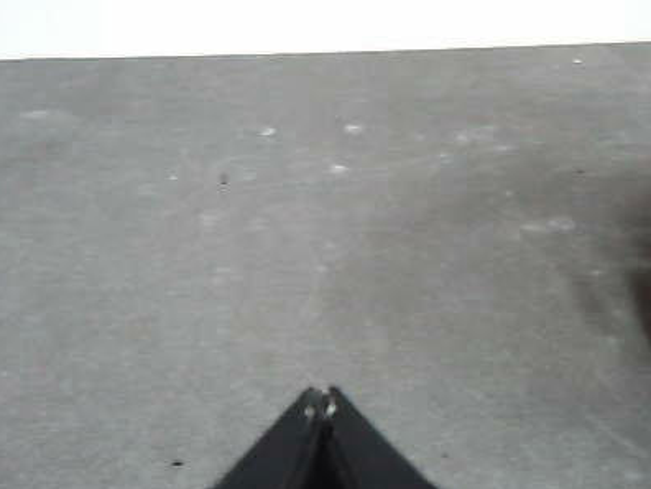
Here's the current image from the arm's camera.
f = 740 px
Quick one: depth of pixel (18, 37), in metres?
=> Around 0.732 m.
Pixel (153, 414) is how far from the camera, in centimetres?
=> Around 30.7 cm.
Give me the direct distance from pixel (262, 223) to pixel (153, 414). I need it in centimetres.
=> Around 16.5 cm.
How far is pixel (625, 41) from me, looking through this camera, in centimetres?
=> Around 76.3 cm.
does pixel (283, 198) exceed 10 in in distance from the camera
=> Yes.
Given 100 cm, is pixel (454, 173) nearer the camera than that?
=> Yes.
